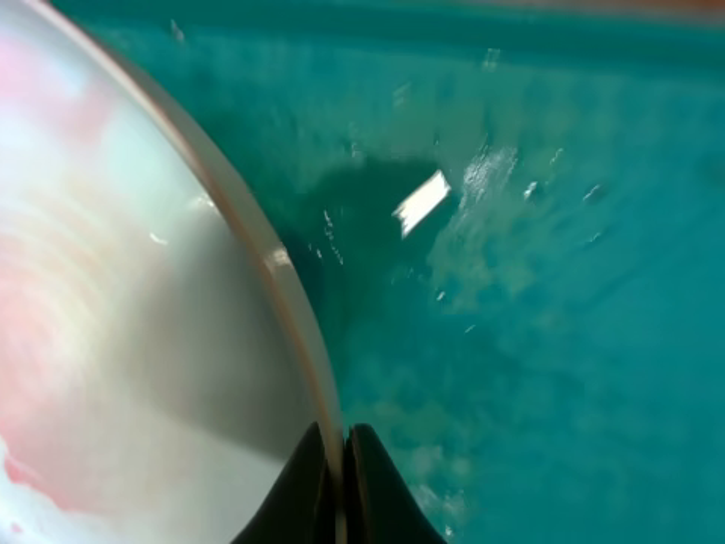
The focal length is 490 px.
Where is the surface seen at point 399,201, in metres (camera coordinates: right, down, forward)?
(0.014, -0.027, 0.188)

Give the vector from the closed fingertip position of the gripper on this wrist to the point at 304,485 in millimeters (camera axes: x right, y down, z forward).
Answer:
(-3, -5, -28)

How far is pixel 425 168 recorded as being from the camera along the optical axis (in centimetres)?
18.7

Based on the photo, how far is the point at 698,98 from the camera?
0.18m

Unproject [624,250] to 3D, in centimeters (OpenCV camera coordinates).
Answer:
(9.8, -0.8, 18.8)

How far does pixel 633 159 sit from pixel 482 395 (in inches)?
4.13

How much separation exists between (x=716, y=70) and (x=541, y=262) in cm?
9.2

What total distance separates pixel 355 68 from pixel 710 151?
0.13 m

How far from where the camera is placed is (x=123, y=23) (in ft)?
0.61

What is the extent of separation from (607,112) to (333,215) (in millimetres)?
108

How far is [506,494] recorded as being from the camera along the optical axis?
197 millimetres

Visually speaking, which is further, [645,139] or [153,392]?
[645,139]

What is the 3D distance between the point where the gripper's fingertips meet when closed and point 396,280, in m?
0.10

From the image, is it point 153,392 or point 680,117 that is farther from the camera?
point 680,117

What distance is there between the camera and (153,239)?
0.327ft

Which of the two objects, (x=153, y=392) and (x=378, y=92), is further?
(x=378, y=92)

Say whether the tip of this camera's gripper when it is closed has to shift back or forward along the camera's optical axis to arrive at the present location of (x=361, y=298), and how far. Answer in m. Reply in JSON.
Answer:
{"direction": "forward", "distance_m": 0.097}

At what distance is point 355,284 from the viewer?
0.628ft

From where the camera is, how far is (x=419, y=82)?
18.4cm

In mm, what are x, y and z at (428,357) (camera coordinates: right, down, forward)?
(25, 33, 194)

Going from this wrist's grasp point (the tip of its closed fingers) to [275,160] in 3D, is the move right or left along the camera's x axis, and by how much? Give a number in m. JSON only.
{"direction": "left", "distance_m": 0.029}

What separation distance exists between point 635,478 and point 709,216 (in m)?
0.10

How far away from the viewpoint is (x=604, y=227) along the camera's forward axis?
0.614 feet

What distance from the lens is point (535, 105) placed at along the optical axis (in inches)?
7.24
